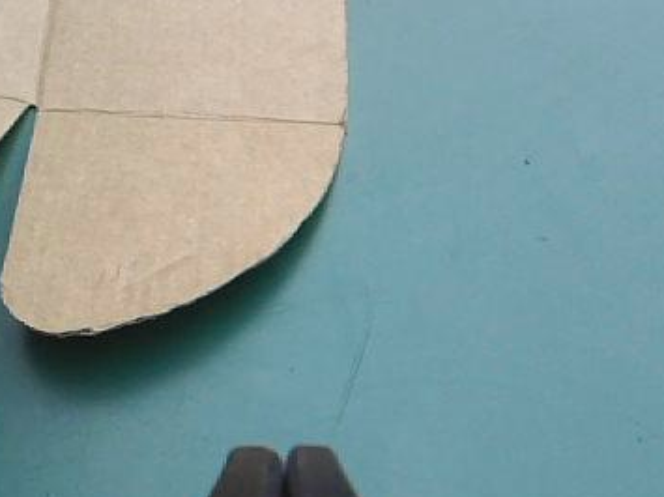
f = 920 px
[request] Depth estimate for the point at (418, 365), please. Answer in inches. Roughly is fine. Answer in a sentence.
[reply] Its depth is about 10 inches.
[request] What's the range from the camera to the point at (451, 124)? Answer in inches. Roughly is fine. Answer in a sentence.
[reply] The depth is 12 inches.
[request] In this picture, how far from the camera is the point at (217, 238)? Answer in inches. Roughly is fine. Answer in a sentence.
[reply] Its depth is about 10 inches.
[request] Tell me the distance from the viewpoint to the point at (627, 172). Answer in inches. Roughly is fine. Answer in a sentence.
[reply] It's about 12 inches away.
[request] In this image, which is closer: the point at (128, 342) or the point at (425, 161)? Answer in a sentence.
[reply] I'd say the point at (128, 342).
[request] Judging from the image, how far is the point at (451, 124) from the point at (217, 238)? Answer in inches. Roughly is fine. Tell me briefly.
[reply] About 4 inches apart.
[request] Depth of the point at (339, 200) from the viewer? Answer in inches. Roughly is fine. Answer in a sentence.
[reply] It's roughly 11 inches from the lens.
